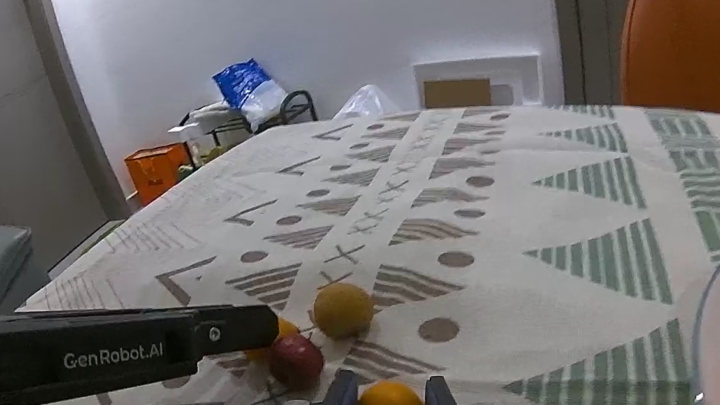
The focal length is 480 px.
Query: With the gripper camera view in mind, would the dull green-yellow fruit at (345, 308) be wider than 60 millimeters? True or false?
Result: false
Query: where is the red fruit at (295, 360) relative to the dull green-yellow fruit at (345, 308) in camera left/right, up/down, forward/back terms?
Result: left by 19 millimeters, down by 20 millimeters, back by 23 millimeters
